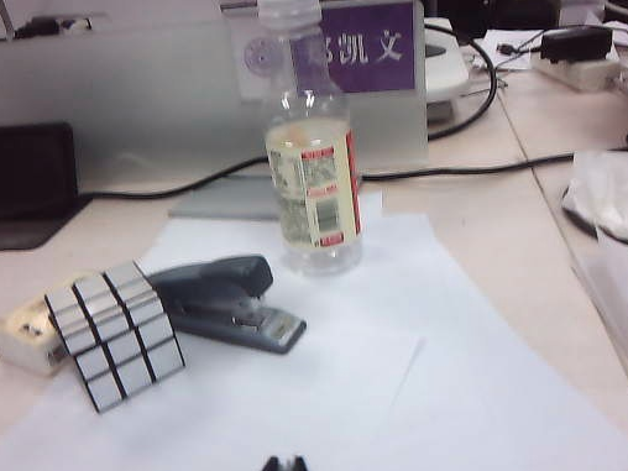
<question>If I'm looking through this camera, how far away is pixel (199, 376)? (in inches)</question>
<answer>14.0 in</answer>
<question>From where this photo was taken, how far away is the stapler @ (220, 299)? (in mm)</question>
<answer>373 mm</answer>
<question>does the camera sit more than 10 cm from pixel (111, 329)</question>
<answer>Yes</answer>
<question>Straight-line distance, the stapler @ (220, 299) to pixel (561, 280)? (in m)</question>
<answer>0.240 m</answer>
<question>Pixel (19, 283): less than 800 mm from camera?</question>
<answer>Yes</answer>
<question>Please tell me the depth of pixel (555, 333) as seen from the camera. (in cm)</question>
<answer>34.8 cm</answer>
